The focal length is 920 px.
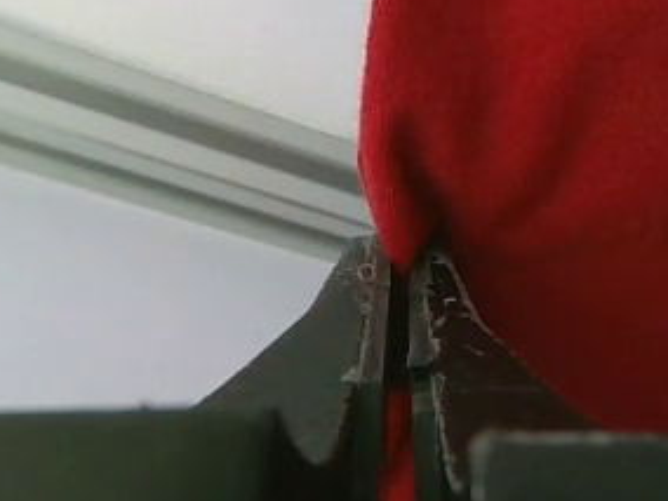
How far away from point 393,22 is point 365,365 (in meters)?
0.051

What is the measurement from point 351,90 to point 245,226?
0.054 metres

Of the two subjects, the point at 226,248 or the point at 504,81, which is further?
the point at 226,248

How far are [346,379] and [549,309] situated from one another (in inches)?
2.12

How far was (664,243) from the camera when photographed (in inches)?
5.25

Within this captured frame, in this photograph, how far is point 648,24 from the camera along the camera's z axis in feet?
0.405

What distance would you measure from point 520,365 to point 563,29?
0.175ft

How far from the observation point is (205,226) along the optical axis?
0.288 metres

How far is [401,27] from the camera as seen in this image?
0.124 metres

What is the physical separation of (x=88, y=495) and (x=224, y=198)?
252 mm

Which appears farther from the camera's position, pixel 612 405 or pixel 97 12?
pixel 97 12

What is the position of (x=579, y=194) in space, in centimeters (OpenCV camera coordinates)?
(3.6, -0.8, 13.3)

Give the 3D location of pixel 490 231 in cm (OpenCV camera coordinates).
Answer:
(2.4, -0.3, 13.7)

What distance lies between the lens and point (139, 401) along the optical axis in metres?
0.262

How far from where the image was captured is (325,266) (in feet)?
0.979

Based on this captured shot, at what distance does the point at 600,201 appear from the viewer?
132 mm

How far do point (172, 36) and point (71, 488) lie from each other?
0.240 m

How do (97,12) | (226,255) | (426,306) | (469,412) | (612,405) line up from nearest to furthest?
(469,412) < (426,306) < (612,405) < (97,12) < (226,255)

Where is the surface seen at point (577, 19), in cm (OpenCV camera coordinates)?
(3.4, -3.3, 12.5)

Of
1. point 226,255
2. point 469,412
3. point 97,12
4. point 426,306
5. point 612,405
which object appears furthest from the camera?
point 226,255

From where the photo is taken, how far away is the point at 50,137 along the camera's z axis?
269 millimetres

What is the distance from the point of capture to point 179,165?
0.914 feet

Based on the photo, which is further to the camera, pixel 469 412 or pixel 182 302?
pixel 182 302
